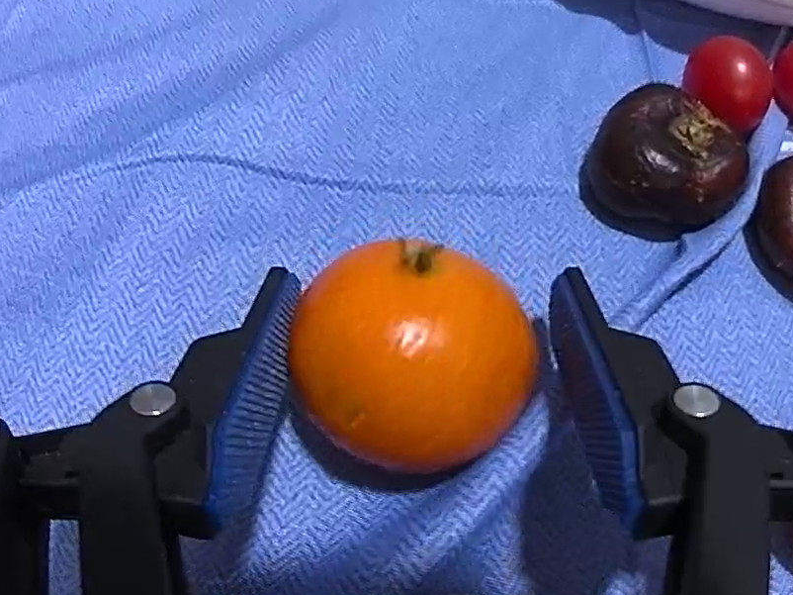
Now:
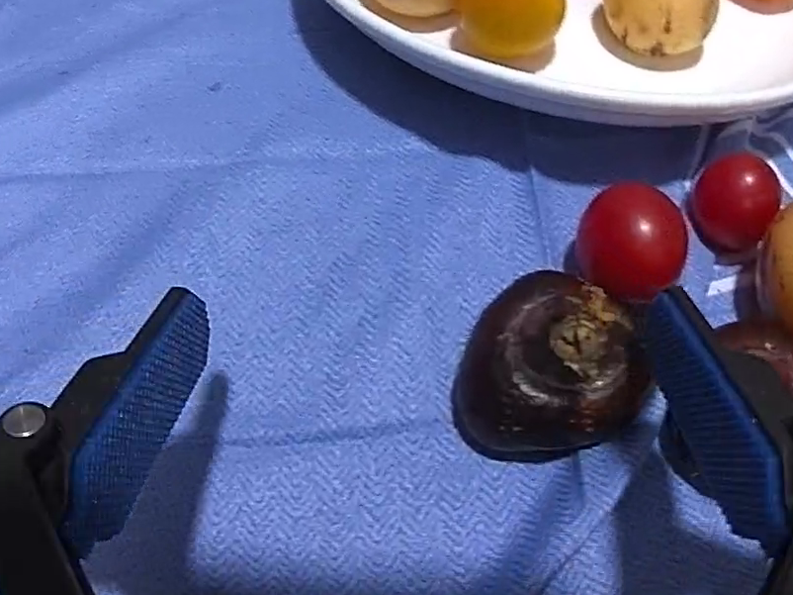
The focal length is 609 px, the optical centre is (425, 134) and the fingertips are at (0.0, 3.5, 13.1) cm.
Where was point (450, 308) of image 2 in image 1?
[578, 113]
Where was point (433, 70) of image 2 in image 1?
out of view
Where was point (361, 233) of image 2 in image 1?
[502, 52]
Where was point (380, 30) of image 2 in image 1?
out of view
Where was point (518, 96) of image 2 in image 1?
out of view
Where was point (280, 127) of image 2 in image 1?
out of view
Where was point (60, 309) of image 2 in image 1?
[216, 78]
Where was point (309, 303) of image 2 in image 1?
[458, 93]
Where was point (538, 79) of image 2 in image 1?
out of view
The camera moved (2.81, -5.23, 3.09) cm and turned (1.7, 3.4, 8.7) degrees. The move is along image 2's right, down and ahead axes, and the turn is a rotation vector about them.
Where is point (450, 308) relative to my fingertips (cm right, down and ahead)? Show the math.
Match in image 1: (578, 113)
Lens distortion: small
Without the rotation = (578, 113) rotated by (-1.7, -3.4, -8.7) degrees = (537, 111)
Parallax in y = 111 - 308 = -197 px
Pixels from centre = 111 - 134 = -23 px
Depth = (focal length · move down - pixels from centre · move ahead) / parallax = (609 · (-5.23) - (-23) · 3.09) / (-197) = (-3185.07 - (-71.07)) / (-197) = -3114 / (-197) = 15.8 cm
Right of the camera = (x - centre x) · depth / focal length = (450 - 425) · 15.8 / 609 = 0.6 cm
Down from the camera = (y - centre y) · depth / focal length = (308 - 134) · 15.8 / 609 = 4.5 cm
Offset = (right, down, depth) - fingertips = (0.6, 4.5, 15.8) - (0.0, 3.5, 13.1) = (0.6, 1.0, 2.7) cm
Would the fingertips close on that exact spot? no
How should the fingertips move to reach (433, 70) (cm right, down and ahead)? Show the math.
Match in image 1: out of view, so can't triangulate
Estimated depth ≈ 18.8 cm
Right of the camera = (x - centre x) · depth / focal length = (433 - 425) · 18.8 / 609 = 0.2 cm
Down from the camera = (y - centre y) · depth / focal length = (70 - 134) · 18.8 / 609 = -2.0 cm
Offset = (right, down, depth) - fingertips = (0.2, -2.0, 18.8) - (0.0, 3.5, 13.1) = (0.2, -5.5, 5.7) cm
Would the fingertips close on that exact spot? no
